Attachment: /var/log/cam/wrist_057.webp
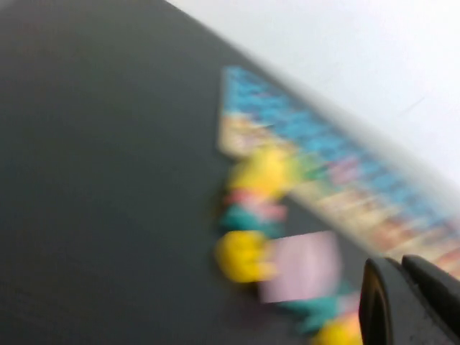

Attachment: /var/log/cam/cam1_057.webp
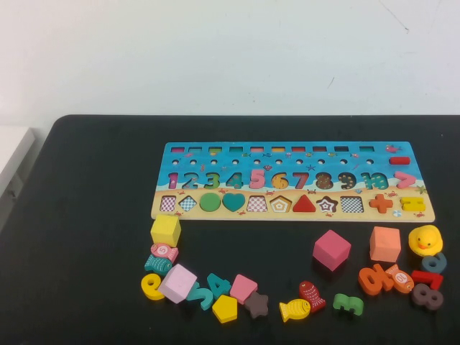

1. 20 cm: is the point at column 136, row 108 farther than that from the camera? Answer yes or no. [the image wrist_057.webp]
yes
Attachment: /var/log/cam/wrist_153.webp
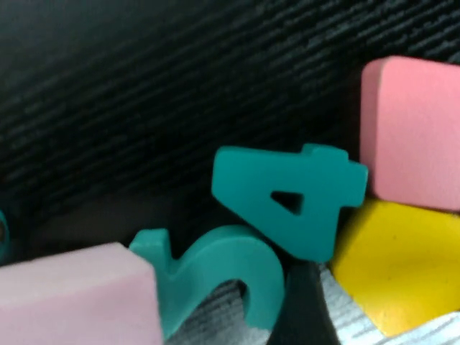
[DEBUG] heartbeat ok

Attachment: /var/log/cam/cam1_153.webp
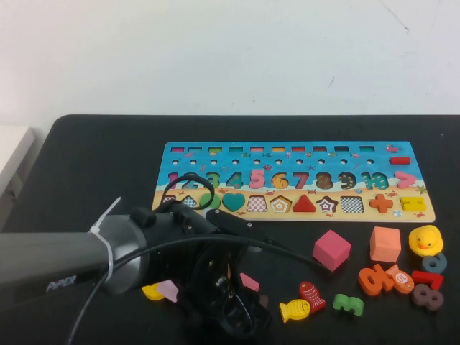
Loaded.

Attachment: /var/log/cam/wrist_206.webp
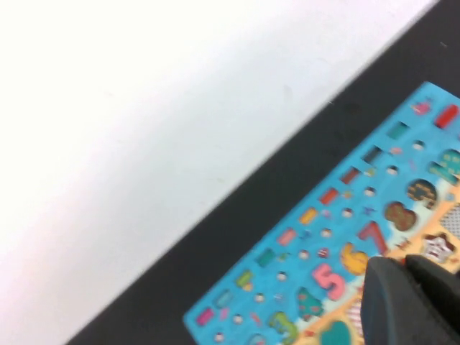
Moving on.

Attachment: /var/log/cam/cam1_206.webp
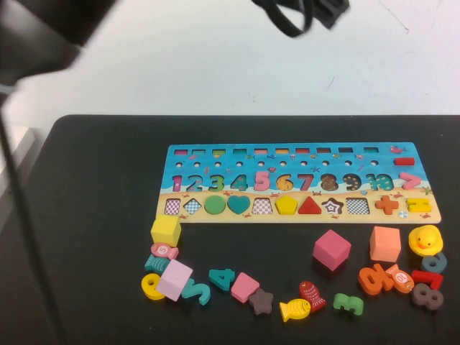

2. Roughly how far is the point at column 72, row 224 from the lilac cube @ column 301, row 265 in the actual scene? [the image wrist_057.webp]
It comes to 16.7 cm.
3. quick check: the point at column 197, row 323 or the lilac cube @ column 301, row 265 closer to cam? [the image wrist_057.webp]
The point at column 197, row 323 is closer.
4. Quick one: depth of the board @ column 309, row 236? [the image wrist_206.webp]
Roughly 55.5 cm.
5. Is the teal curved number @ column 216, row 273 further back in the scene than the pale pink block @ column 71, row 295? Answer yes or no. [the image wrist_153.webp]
yes
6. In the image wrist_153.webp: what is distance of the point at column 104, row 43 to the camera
Maybe 10.6 cm.
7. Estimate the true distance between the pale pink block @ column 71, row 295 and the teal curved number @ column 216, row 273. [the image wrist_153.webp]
Around 3.6 cm.
